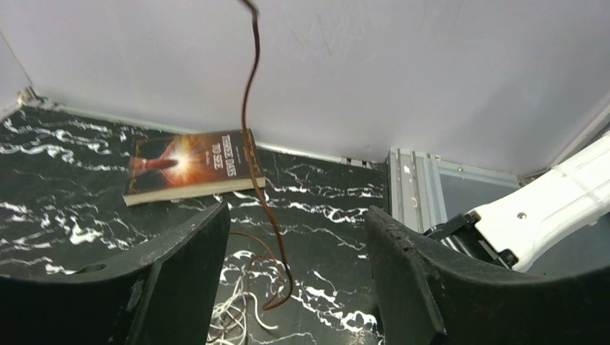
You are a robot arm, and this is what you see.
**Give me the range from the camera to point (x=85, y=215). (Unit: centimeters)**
Roughly 44.1cm from the viewpoint.

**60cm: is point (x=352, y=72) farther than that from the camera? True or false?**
False.

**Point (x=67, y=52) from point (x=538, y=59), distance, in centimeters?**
My estimate is 77.3cm.

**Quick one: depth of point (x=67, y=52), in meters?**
That's 0.557m.

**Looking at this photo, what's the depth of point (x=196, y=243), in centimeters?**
9.9cm.

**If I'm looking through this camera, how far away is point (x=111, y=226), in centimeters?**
The depth is 43.3cm.

